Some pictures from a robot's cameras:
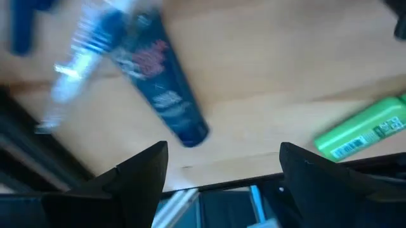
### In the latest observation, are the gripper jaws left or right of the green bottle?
left

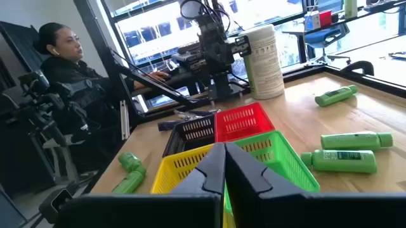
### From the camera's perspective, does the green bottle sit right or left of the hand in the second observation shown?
right

